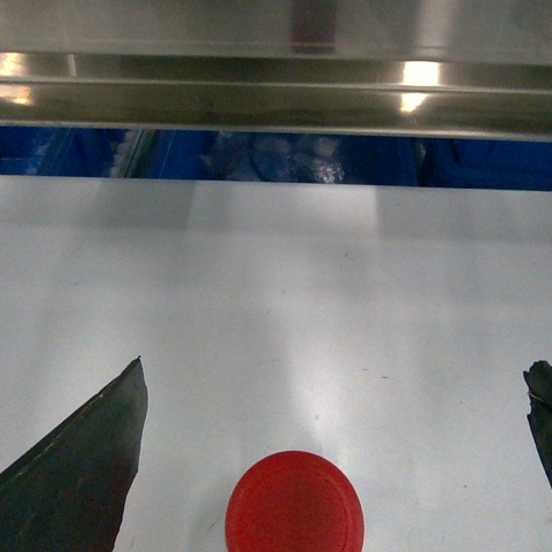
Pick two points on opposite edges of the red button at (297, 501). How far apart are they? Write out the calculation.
Real size: about 3.6 cm
Opposite edges: (229, 501), (359, 501)
Size in pixels = 359 - 229 = 130 px
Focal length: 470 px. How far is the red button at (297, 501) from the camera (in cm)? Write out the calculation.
Distance from the camera = focal length * real size / size in pixels = 470 * 3.6 / 130 = 13.0 cm
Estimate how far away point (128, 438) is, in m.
0.09
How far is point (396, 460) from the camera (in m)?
0.20
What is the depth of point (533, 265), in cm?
25.1
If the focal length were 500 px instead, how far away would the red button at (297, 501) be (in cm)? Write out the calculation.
Distance from the camera = focal length * real size / size in pixels = 500 * 3.6 / 130 = 13.8 cm
